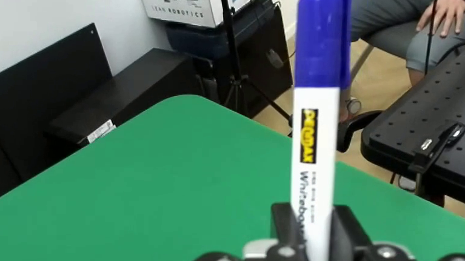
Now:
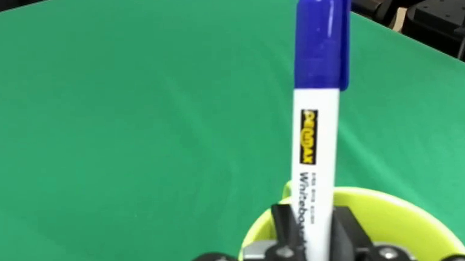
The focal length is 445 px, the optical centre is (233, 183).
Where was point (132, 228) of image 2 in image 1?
out of view
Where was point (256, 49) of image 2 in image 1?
[236, 217]
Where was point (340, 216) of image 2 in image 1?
on the gripper
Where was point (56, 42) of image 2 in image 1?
[50, 238]
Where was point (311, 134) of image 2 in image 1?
moved
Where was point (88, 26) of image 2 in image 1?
[76, 212]
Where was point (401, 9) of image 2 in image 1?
[355, 133]
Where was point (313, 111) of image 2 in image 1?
moved
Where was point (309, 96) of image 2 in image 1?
moved
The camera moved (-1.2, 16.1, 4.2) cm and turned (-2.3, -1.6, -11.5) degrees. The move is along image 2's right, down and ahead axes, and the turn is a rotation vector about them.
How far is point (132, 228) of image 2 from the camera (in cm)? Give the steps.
Same point in image 1: out of view, so can't triangulate
Estimated depth ~ 29.6 cm
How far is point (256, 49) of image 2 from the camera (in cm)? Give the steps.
Same point in image 1: (236, 217)
Lens distortion: small
Without the rotation = (236, 217) rotated by (2.3, 1.6, 11.5) degrees = (243, 200)
Disparity in y = 200 - 49 = 151 px
Pixels from centre = 200 - 183 = 17 px
Depth = (focal length * move down - pixels from centre * move ahead) / disparity = (445 * 16.1 - 17 * 4.2) / 151 = (7164.5 - 71.4) / 151 = 7093.1 / 151 = 47.0 cm
